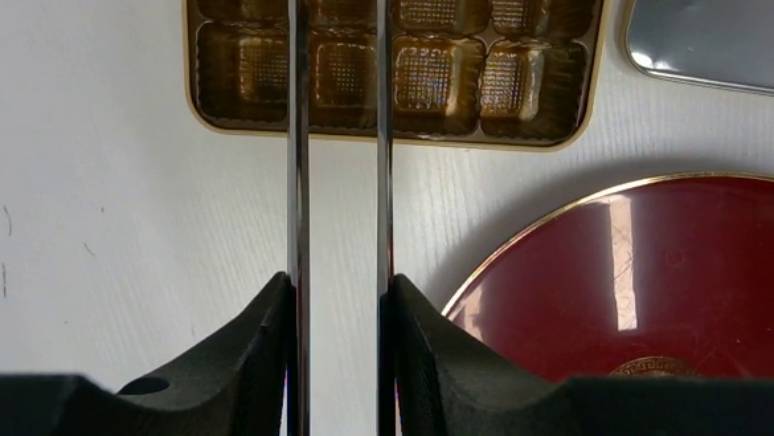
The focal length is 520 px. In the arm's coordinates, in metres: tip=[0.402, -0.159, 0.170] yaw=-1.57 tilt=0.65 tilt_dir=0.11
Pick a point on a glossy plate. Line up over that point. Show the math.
Glossy plate: pixel (646, 278)
Spot straight below the gripper: (365, 193)
Offset right in the picture ~ 0.163 m
Offset up in the picture ~ -0.046 m
Picture right, in the arm's axes = (cos(yaw), sin(yaw)) = (cos(-1.57), sin(-1.57)) = (0.001, -1.000)
Picture up, in the arm's axes = (-sin(yaw), cos(yaw)) = (1.000, 0.001)
Move = offset right * picture right + offset up * picture up = 0.163 * (0.001, -1.000) + (-0.046) * (1.000, 0.001) = (-0.046, -0.163) m
Goal = tip + move = (0.402, -0.159) + (-0.046, -0.163) = (0.356, -0.322) m
Distance to move = sqrt((-0.046)**2 + (-0.163)**2) = 0.169 m
Lined up before moving (within 0.02 m)? 0.169 >= 0.02, so no
